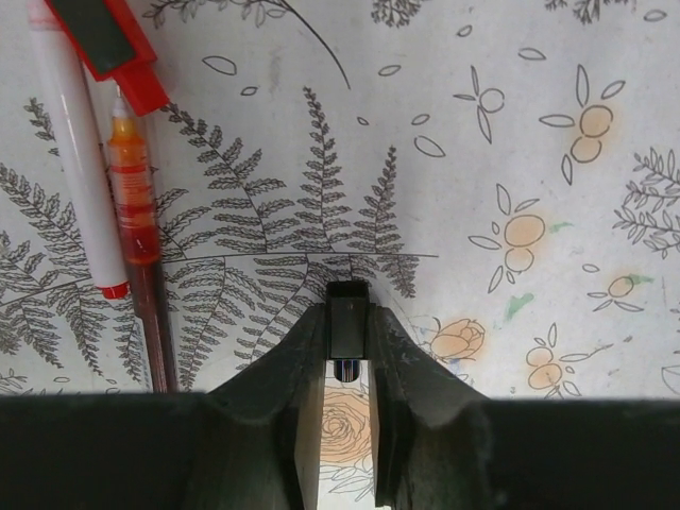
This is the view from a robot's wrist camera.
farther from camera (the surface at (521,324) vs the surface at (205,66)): The surface at (521,324).
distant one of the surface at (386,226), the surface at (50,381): The surface at (50,381).
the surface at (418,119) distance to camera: 125 mm.
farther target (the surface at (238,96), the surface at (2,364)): The surface at (2,364).
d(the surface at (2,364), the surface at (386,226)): 136 mm.
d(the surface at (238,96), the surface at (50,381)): 118 mm.
